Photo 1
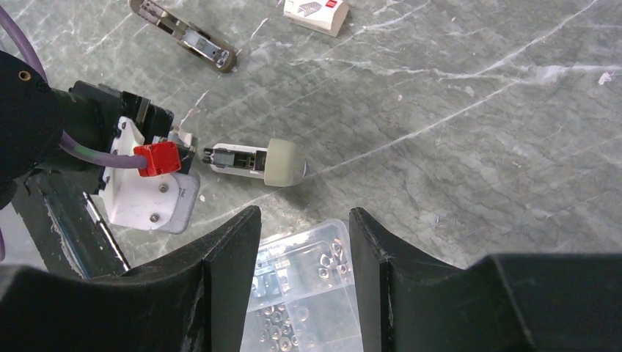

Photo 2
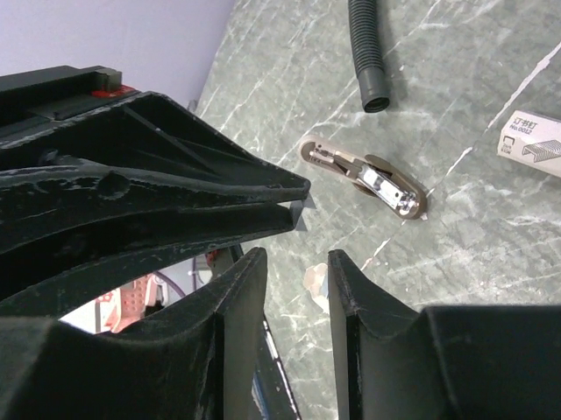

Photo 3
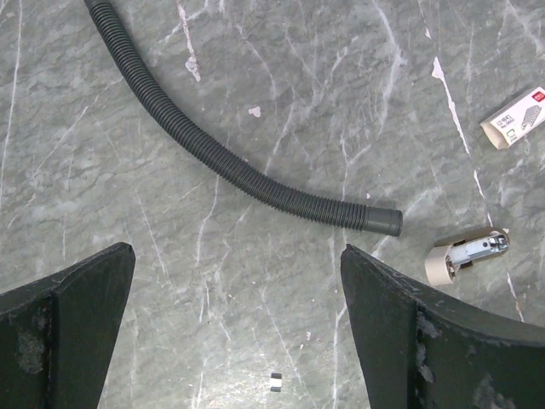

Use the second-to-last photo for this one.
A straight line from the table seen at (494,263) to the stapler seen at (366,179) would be 11.8 cm long.
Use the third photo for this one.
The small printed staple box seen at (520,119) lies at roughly 33.5 cm from the camera.
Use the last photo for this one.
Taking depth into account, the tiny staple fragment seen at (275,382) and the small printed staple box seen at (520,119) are 32.7 cm apart.
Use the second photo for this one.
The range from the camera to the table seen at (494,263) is 23.8 cm.
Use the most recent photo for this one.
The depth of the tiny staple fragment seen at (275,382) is 35.3 cm.
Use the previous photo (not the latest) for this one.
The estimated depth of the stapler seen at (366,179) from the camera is 31.3 cm.
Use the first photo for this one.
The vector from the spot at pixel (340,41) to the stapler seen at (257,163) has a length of 13.7 cm.
